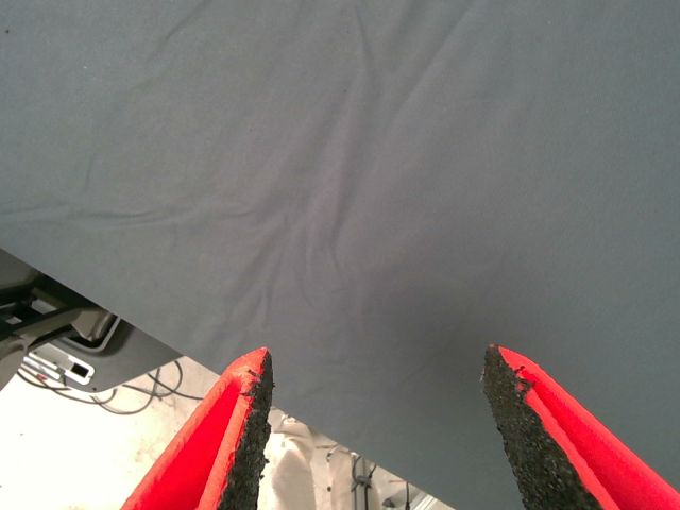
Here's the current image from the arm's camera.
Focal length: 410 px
The surface at [395, 210] is how far from the camera? Roughly is fine. Tell me briefly.
=> Roughly 31 cm from the viewpoint.
The surface at [303, 441] is how far from the camera? Roughly is fine. Tell me briefly.
=> Roughly 126 cm from the viewpoint.
The surface at [366, 139] is how far from the camera? Roughly is fine. Tell me briefly.
=> Roughly 30 cm from the viewpoint.
The surface at [538, 88] is how far from the camera? Roughly is fine. Tell me briefly.
=> Roughly 29 cm from the viewpoint.
The surface at [206, 265] is how far from the camera? Roughly is fine. Tell me briefly.
=> Roughly 32 cm from the viewpoint.
The surface at [400, 171] is how far from the camera? Roughly is fine. Tell me briefly.
=> Roughly 30 cm from the viewpoint.
How far away does the surface at [366, 430] sit from the point where this was shot? Roughly is fine. Tell me briefly.
=> Its depth is about 37 cm.
Roughly how far is the surface at [538, 88] from the surface at [206, 265] in the actual scene? Roughly is fine. Tell me briefly.
=> My estimate is 28 cm.
